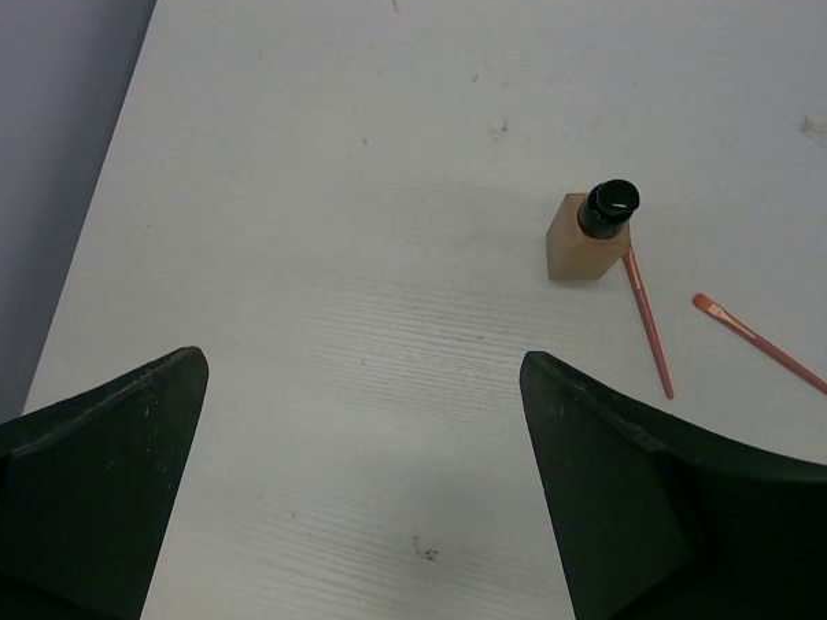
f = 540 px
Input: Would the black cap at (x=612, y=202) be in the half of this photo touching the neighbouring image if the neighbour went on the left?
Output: no
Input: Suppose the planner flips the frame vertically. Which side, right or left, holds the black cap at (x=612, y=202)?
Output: right
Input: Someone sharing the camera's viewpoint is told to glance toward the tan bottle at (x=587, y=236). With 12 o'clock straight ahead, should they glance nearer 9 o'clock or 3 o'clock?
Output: 3 o'clock
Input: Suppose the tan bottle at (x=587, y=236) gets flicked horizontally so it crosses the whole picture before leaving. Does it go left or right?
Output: left
